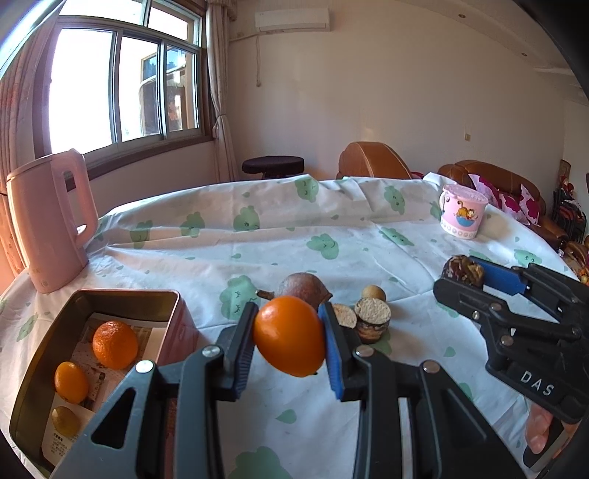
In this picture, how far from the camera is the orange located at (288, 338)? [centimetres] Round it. approximately 9 cm
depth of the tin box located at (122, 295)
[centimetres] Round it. approximately 17 cm
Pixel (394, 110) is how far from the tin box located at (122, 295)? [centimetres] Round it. approximately 267 cm
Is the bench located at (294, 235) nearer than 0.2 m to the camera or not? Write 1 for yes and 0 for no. 0
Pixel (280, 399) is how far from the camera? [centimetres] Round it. approximately 14 cm
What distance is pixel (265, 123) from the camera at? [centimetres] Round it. approximately 216 cm
